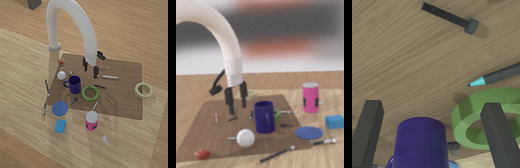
Input: Find which of the spot at pixel (445, 116) and the bolt at pixel (467, 25) lies farther from the camera.
Output: spot at pixel (445, 116)
Input: What depth would a depth sensor at the camera report for the spot at pixel (385, 24) in inches?
Output: 4.9
Input: How far is the pen at pixel (507, 72) from where the picture was taken in inches?
Output: 6.1
Input: If I drew a straight line from the bolt at pixel (467, 25) to the key at pixel (453, 147), how long would it be in inches?
Output: 8.5
Input: distance the spot at pixel (385, 24) and the pen at pixel (507, 72)
[inches]
Output: 4.6
Input: How far is the spot at pixel (447, 5) from me, looking through this camera in inches?
Output: 4.6
Input: How far is the key at pixel (453, 147) from where the picture was taken in inches?
Output: 10.8
Input: From where the camera is, is the spot at pixel (390, 142) the more distant one compared to the spot at pixel (425, 81)?
Output: yes
